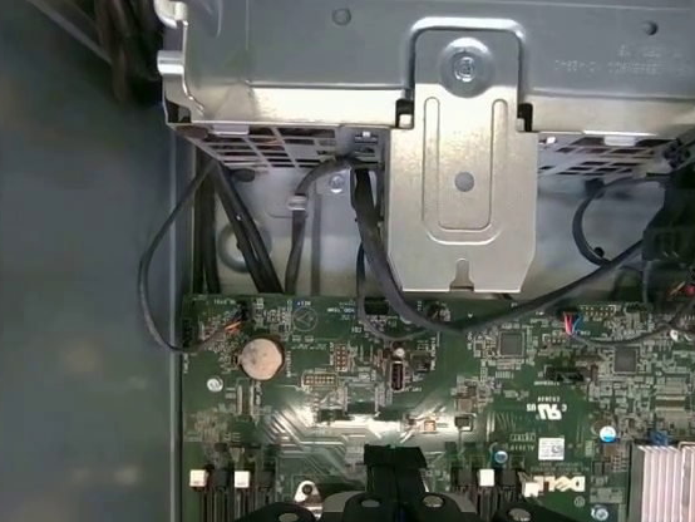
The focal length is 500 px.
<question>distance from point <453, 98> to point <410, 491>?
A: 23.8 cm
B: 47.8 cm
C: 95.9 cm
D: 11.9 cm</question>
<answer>D</answer>
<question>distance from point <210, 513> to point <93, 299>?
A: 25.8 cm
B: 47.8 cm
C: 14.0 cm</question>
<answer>C</answer>
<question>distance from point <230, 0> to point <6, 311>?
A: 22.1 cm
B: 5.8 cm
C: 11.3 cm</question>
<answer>C</answer>
